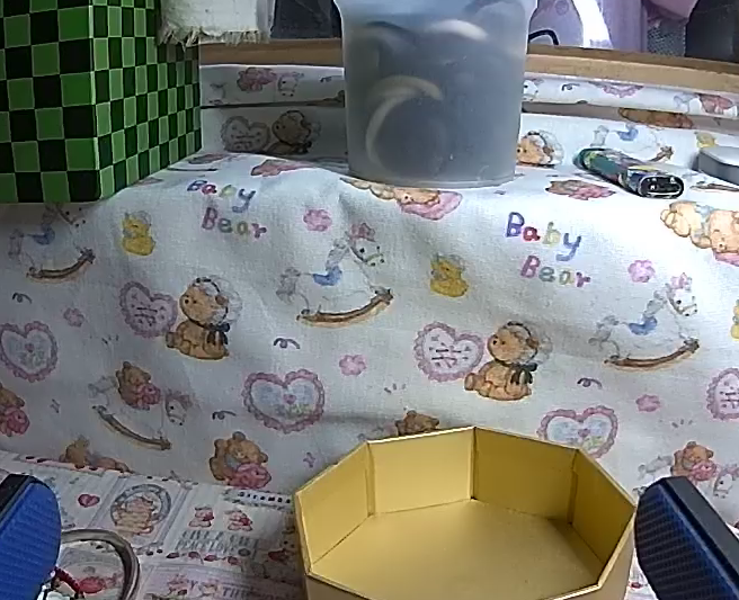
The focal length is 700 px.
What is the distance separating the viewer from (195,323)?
0.289 metres

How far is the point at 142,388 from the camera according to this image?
30.6 cm

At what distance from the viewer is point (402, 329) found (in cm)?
28.6

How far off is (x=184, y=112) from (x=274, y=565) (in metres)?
0.228

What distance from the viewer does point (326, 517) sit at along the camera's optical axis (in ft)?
0.864

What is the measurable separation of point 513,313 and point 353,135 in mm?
102

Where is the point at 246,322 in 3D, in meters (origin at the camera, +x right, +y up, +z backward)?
(-0.052, -0.010, -0.289)

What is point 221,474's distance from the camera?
1.038ft

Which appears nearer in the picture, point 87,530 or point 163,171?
point 87,530

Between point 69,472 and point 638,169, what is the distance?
0.990 feet

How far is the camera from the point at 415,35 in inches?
10.31

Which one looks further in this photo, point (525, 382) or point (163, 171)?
point (163, 171)

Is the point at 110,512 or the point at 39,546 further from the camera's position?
the point at 110,512

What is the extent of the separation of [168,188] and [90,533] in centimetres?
15.1

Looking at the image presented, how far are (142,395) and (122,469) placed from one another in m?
0.049

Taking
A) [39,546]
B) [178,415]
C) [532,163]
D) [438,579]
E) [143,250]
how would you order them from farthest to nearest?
[532,163], [178,415], [143,250], [438,579], [39,546]

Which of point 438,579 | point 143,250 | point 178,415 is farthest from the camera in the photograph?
point 178,415

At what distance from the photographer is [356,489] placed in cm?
28.1

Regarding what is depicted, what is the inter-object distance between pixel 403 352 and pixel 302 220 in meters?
0.069

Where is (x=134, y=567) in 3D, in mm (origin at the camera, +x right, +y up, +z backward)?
(-92, -107, -248)

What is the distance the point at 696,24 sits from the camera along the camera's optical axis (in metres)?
0.433

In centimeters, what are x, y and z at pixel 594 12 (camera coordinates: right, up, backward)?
(15.2, 19.1, -41.9)

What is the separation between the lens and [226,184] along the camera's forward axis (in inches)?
10.99
